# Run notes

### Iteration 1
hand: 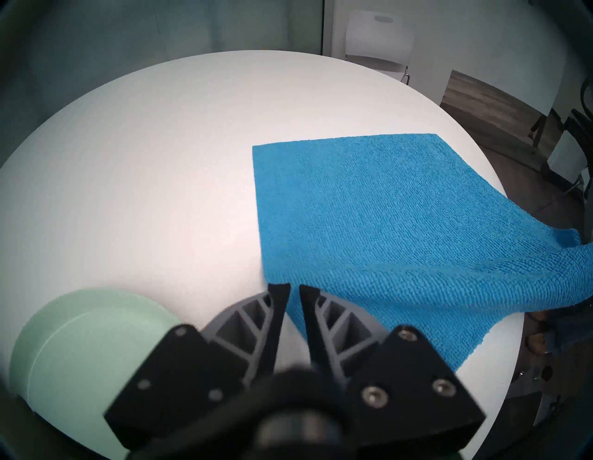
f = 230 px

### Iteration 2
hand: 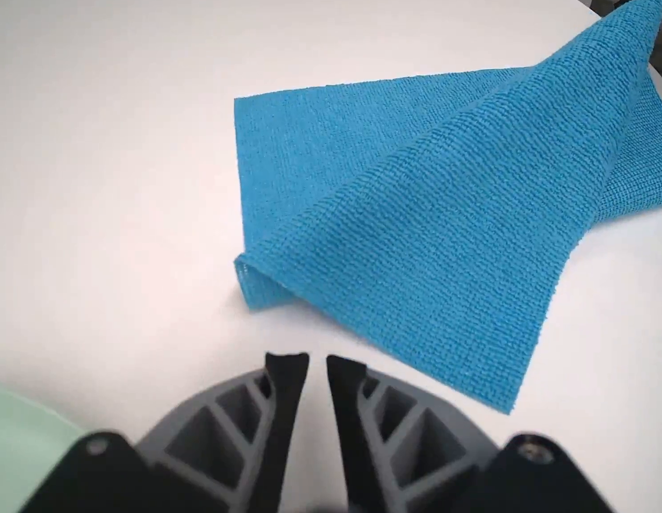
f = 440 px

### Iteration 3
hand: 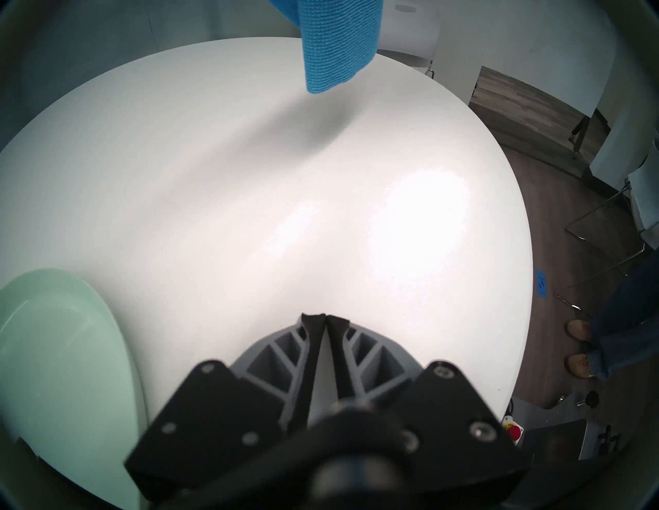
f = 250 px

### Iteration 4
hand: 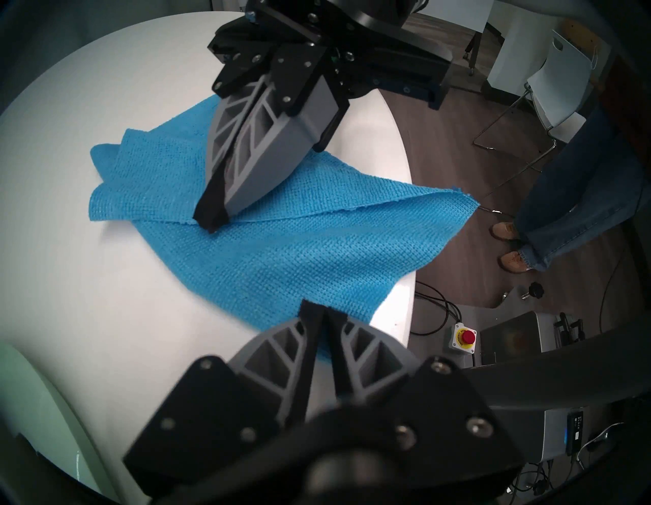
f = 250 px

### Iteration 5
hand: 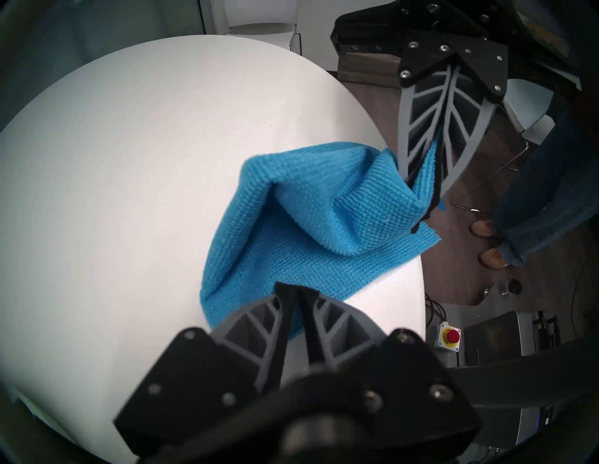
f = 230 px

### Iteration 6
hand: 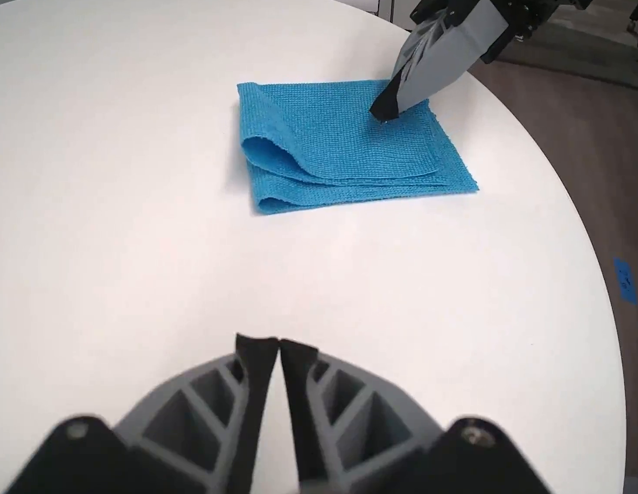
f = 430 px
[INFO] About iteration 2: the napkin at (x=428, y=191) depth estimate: 17.0 centimetres
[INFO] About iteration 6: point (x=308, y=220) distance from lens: 25.3 centimetres
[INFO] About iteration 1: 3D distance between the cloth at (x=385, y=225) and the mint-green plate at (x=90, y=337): 22.6 centimetres
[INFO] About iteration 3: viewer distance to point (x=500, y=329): 12.1 centimetres
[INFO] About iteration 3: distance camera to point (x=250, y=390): 6.6 centimetres
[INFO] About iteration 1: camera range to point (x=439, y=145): 24.6 centimetres
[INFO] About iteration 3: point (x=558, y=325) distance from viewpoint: 87.5 centimetres
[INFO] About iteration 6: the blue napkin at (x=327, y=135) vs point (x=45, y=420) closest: Point (x=45, y=420)
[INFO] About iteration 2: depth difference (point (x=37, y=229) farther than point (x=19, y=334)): 3.3 centimetres
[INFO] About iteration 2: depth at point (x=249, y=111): 23.9 centimetres
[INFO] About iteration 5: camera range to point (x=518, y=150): 141.2 centimetres
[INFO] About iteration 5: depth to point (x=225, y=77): 26.6 centimetres
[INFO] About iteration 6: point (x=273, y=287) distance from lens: 22.1 centimetres
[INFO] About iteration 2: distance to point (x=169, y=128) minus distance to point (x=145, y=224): 4.4 centimetres
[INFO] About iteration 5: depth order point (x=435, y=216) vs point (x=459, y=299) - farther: Point (x=435, y=216)
